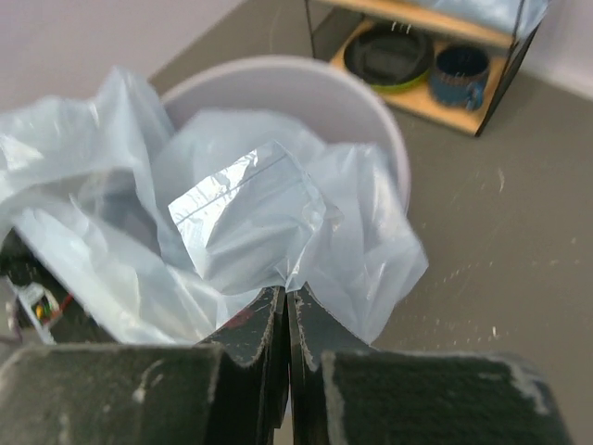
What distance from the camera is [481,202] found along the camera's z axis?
51.2 cm

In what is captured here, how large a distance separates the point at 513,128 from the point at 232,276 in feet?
1.91

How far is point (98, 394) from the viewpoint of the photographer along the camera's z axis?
31 mm

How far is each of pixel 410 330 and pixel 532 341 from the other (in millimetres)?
141

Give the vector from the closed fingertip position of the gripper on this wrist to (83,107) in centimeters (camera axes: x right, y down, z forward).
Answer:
(-15.9, -11.1, 12.5)

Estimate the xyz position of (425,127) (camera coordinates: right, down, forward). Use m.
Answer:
(0.208, -0.158, 0.582)

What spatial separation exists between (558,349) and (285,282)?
447 mm

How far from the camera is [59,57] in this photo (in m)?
0.66

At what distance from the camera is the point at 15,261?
1.510ft

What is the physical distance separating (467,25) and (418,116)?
0.17 metres

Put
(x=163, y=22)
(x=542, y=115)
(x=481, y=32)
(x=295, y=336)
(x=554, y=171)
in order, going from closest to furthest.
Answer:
(x=295, y=336) → (x=481, y=32) → (x=554, y=171) → (x=542, y=115) → (x=163, y=22)

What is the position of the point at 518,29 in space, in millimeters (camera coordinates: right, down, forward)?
(244, -216, 394)

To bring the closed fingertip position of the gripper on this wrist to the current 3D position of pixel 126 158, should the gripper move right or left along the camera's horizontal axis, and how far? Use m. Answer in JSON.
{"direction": "left", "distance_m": 0.120}

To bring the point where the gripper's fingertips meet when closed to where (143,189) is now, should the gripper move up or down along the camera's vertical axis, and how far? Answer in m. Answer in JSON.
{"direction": "up", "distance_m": 0.046}

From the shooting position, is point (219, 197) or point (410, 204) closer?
point (219, 197)

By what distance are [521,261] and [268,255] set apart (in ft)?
1.50

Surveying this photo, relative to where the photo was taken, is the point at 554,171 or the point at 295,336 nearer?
the point at 295,336

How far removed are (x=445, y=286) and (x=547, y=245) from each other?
0.14 meters

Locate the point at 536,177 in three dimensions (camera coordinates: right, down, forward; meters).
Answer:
(0.342, -0.069, 0.513)

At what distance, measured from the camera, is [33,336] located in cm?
55.3

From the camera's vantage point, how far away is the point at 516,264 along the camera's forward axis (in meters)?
0.47

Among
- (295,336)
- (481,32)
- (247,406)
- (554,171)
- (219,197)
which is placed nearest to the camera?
(247,406)

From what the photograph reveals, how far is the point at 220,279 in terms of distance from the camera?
0.408 ft

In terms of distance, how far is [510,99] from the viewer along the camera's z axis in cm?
57.7

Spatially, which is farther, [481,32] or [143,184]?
[481,32]

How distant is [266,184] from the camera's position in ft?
0.41

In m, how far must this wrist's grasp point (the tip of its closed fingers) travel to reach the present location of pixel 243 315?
0.06
